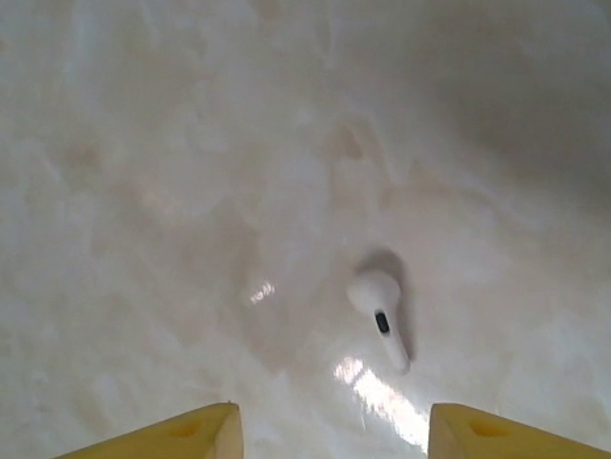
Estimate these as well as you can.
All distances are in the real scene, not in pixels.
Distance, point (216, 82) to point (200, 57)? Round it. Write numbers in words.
One centimetre.

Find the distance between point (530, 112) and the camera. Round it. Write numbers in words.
Fourteen centimetres.

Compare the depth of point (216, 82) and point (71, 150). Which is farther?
Point (71, 150).

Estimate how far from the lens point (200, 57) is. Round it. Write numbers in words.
Nineteen centimetres.

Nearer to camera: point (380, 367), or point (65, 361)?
Point (380, 367).

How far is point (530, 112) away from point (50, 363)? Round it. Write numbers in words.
Twenty-two centimetres.

